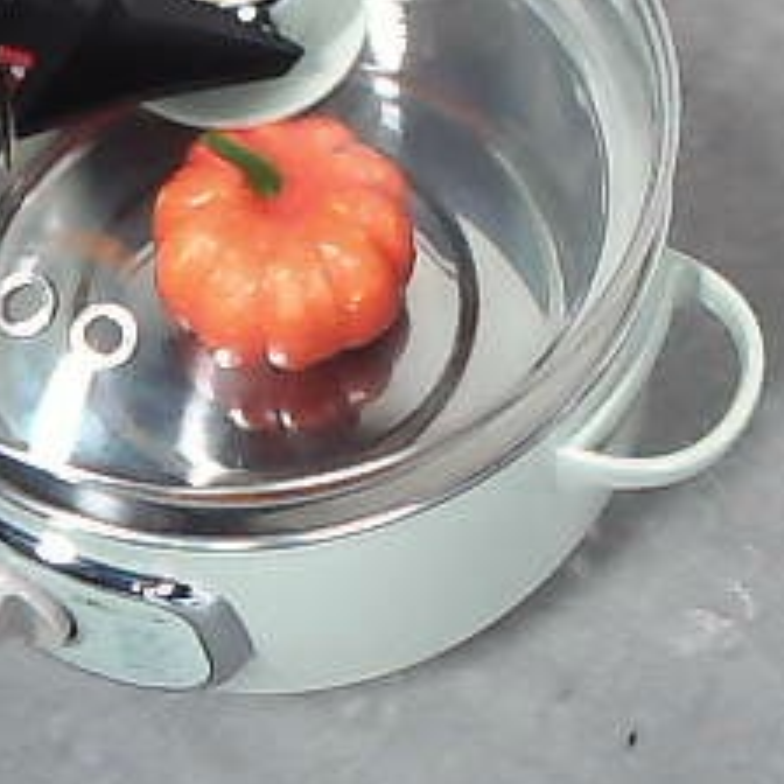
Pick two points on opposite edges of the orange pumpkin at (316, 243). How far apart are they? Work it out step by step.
True size ≈ 7.7 cm
Endpoints: (157, 256), (415, 236)
Size in the image = √((415 − 157)² + (256 − 236)²) = 259 px
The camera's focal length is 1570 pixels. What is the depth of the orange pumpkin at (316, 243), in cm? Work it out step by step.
Depth = focal length × true size ÷ size in the image = 1570 × 7.7 ÷ 259 = 46.7 cm
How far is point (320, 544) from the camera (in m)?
0.380
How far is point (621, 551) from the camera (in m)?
0.518
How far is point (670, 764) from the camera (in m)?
0.480
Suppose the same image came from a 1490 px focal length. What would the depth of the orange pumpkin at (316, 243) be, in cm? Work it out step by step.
Depth = focal length × true size ÷ size in the image = 1490 × 7.7 ÷ 259 = 44.3 cm
